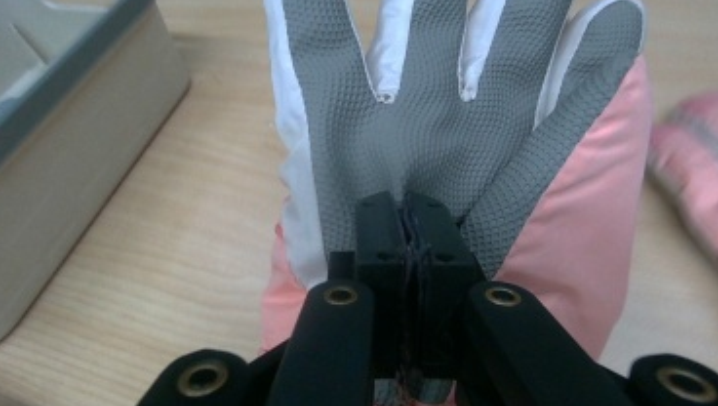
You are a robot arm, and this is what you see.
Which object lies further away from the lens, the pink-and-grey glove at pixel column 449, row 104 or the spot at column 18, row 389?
The spot at column 18, row 389

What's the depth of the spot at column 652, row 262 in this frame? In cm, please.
Roughly 21.5 cm

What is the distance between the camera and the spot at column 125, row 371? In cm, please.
Roughly 21.6 cm

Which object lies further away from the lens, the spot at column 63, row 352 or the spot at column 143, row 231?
The spot at column 143, row 231

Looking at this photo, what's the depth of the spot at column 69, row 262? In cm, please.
Roughly 26.0 cm

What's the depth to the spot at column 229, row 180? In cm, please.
Roughly 28.3 cm

